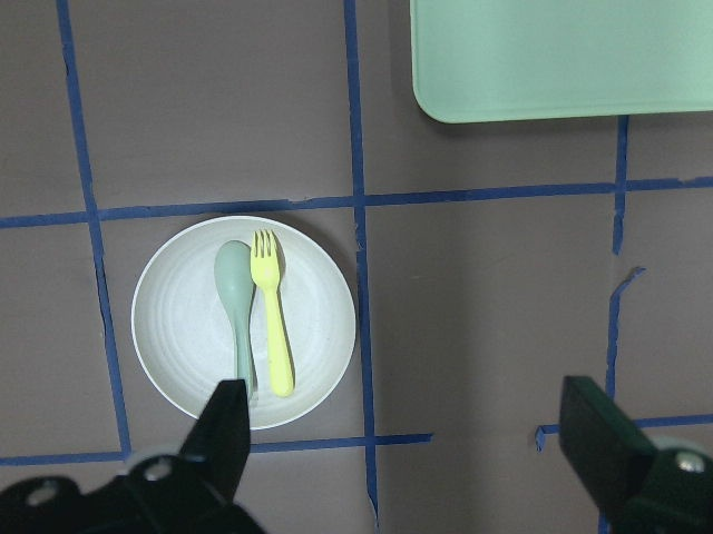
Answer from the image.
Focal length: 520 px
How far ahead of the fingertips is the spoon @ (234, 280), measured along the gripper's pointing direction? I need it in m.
0.298 metres
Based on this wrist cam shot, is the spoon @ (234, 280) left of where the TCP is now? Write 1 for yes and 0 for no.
1
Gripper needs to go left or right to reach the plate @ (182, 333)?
left
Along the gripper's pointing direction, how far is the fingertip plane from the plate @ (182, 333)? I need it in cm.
30.8 centimetres
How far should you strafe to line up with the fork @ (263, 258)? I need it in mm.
107 millimetres to the left
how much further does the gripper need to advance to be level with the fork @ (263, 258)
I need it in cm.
29.7 centimetres
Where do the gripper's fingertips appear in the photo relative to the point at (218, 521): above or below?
above
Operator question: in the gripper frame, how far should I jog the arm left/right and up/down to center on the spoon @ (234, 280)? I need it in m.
0.134 metres to the left, 0.038 metres down
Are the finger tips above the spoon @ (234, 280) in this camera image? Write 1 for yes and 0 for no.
0
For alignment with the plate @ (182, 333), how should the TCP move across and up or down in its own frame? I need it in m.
0.188 metres to the left, 0.090 metres down
